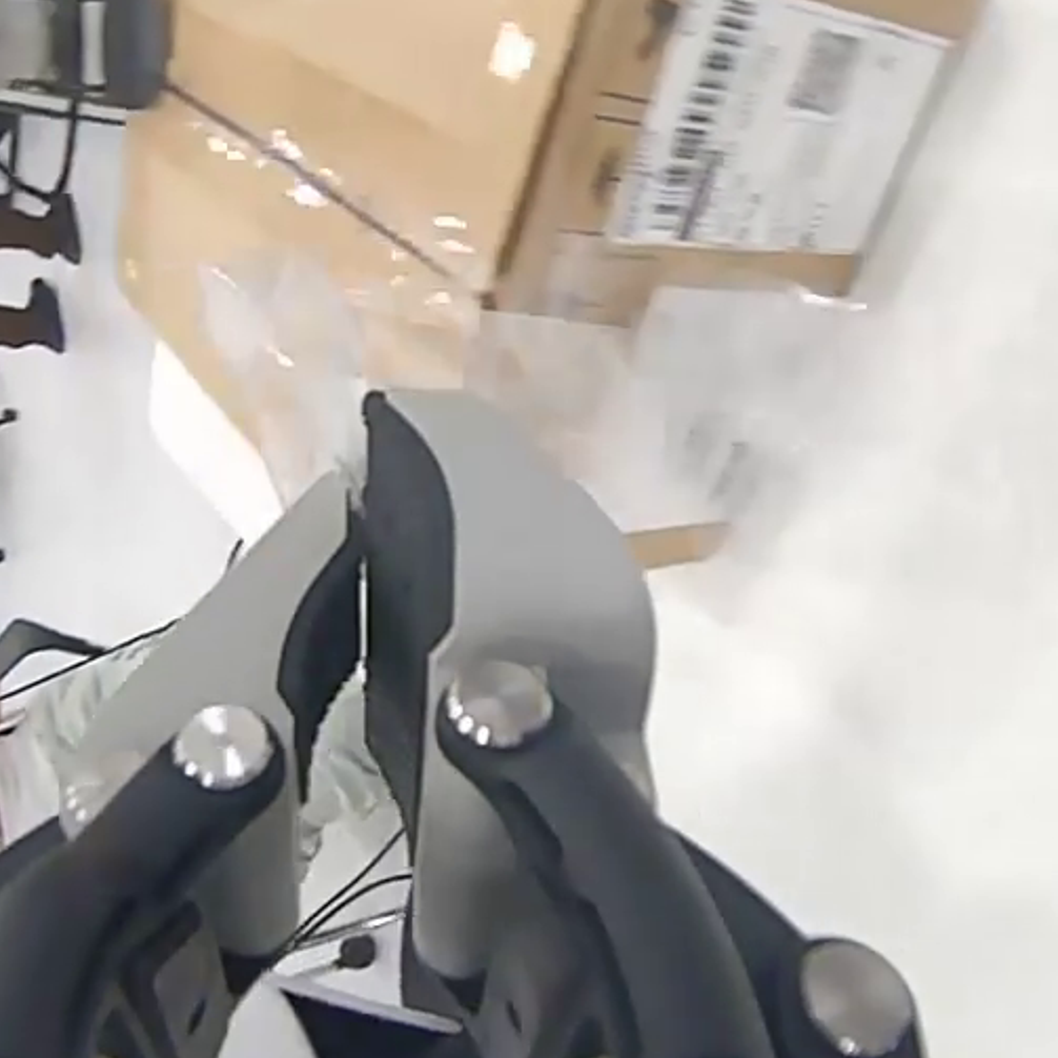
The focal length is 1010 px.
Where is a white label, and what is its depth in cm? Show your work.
Pixel: (766, 112)
Edge pixels: (744, 253), (824, 2)
Size in pixels = sqrt((824 - 744)^2 + (253 - 2)^2) = 263 px
Actual size ≈ 7.8 cm
Depth = focal length * actual size / size in pixels = 1010 * 7.8 / 263 = 30.0 cm
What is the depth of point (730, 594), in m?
0.43
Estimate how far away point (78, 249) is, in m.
3.02
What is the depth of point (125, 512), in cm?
267.3
